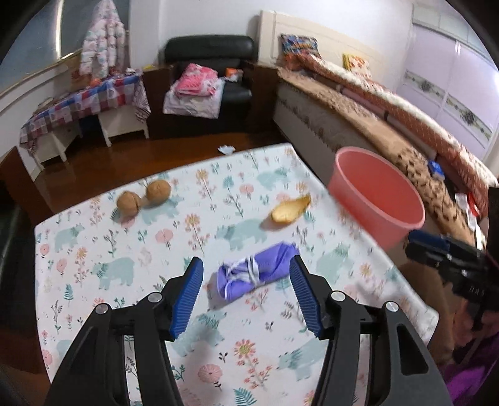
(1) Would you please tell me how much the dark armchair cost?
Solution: Sorry, the photo can't tell me its price.
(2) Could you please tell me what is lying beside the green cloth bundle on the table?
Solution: The cloth bundle is purple, not green; a yellowish peel-like piece lies near it.
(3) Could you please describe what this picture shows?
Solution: A gripper with black and purple fingers reaches over a table with a patterned white cover holding two brown roundish items, a yellowish piece and a bundled cloth, with a pink tub, a bed and a dark armchair in the room behind.
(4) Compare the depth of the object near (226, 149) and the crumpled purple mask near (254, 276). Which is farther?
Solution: object near (226, 149)
